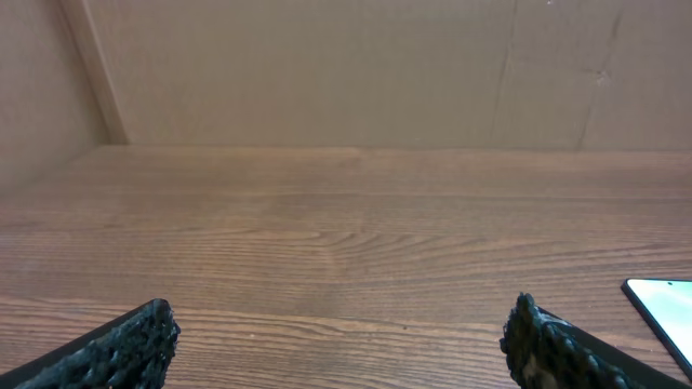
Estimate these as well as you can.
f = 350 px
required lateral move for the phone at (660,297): Right
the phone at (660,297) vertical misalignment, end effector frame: Down: 0.14 m
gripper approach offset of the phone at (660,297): 0.16 m
